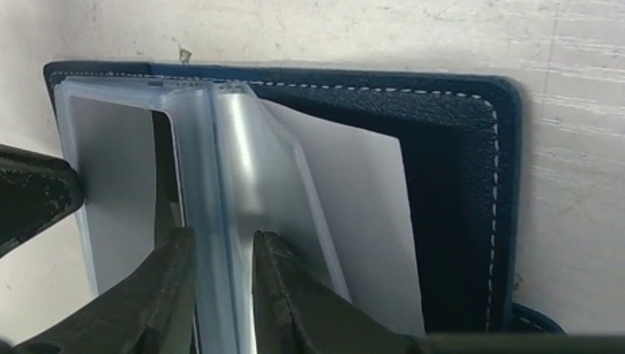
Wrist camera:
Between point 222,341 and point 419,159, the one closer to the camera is point 419,159.
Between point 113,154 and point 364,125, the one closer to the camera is point 364,125.
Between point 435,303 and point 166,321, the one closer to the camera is point 166,321.
